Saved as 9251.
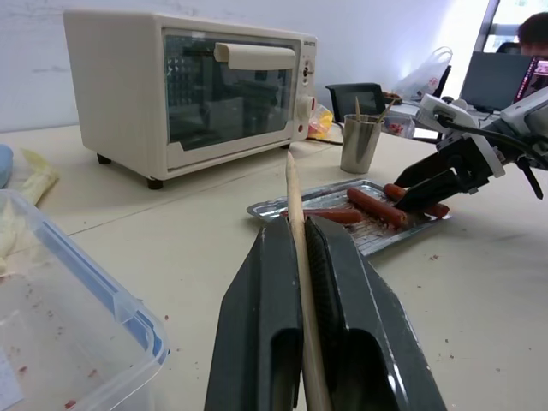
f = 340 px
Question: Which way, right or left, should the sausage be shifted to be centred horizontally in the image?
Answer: left

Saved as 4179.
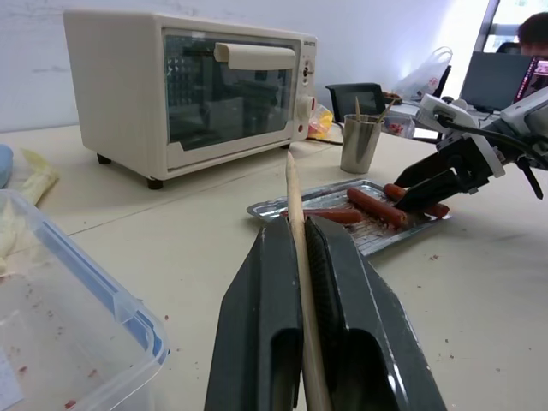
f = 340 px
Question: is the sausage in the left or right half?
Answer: right

